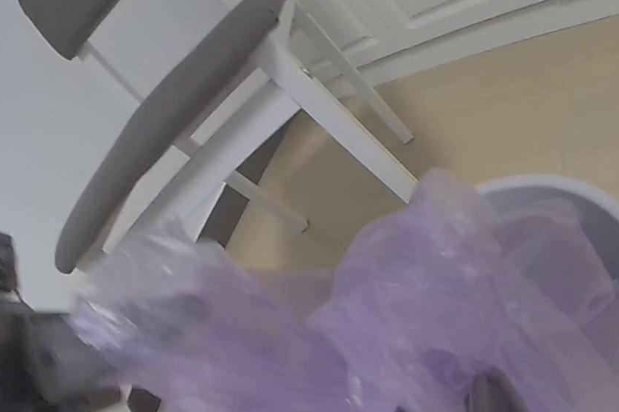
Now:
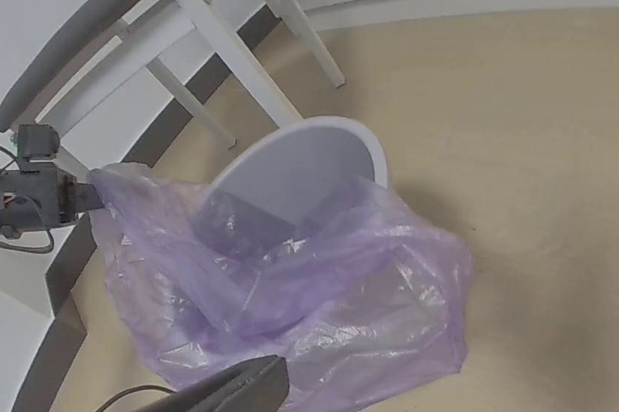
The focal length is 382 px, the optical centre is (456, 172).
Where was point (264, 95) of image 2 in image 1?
[378, 163]
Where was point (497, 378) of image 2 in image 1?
out of view
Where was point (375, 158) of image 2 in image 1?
[609, 206]
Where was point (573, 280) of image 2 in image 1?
out of view
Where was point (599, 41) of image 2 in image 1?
out of view
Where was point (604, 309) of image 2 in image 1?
out of view
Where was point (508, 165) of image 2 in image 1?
out of view
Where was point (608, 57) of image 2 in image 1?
out of view
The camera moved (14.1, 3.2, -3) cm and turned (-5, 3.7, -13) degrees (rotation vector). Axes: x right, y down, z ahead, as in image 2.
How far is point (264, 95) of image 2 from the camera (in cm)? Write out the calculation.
In image 1: (378, 163)
Lens distortion: too large to triangulate
Estimated depth ≈ 44.0 cm
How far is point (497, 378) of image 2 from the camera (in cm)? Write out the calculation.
In image 1: out of view, so can't triangulate
Estimated depth ≈ 37.4 cm
